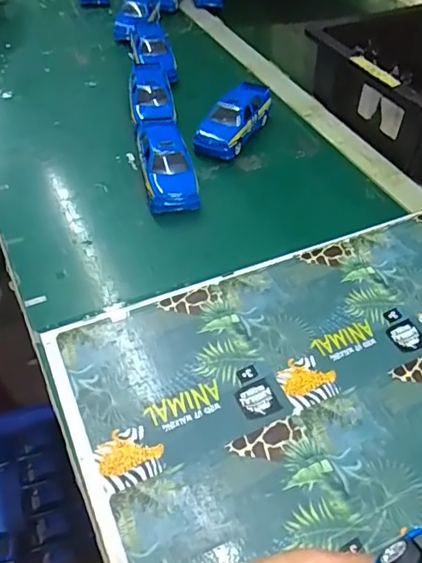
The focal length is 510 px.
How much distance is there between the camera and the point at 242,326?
43.8 cm

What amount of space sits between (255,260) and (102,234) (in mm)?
156

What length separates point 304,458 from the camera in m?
0.36

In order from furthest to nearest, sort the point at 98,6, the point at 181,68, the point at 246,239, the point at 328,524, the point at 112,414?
the point at 98,6, the point at 181,68, the point at 246,239, the point at 112,414, the point at 328,524

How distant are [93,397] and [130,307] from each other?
0.09 m

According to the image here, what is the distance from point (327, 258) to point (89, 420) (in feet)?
0.86

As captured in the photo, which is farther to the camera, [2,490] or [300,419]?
[2,490]

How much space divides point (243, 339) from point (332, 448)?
112 millimetres

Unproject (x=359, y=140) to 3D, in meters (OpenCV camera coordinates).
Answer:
(0.191, -0.181, 0.652)

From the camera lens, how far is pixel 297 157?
0.60 meters

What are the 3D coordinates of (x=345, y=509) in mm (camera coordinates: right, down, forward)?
(89, 150, 339)

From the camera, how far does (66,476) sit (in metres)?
0.95

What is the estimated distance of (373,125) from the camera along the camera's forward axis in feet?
2.07

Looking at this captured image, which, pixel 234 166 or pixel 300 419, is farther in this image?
pixel 234 166

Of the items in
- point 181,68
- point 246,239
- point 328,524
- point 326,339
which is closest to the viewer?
point 328,524

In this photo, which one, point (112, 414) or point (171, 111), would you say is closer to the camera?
point (112, 414)

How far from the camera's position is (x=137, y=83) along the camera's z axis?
0.63 m

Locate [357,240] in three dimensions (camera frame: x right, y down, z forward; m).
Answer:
(0.148, -0.042, 0.513)

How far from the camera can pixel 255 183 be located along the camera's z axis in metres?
0.56

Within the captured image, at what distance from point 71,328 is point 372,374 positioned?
249 mm

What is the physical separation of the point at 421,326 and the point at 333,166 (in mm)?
230

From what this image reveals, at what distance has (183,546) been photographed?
0.32m

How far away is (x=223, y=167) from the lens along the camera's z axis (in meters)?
0.59
